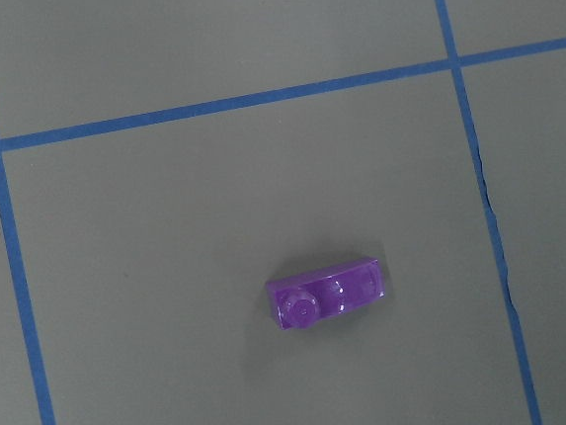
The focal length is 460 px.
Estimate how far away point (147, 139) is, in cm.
37.4
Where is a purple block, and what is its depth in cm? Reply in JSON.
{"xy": [303, 298], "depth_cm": 32.9}
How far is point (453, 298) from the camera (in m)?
0.404
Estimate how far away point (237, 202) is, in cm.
38.2
